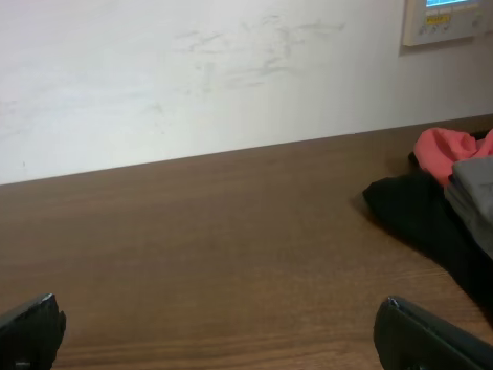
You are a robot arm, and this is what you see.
Prompt: How distant is the red garment at (x=445, y=147) from the gripper fingertips? A rough figure will do. Reply in plain English.
Response: Looks like 44 cm.

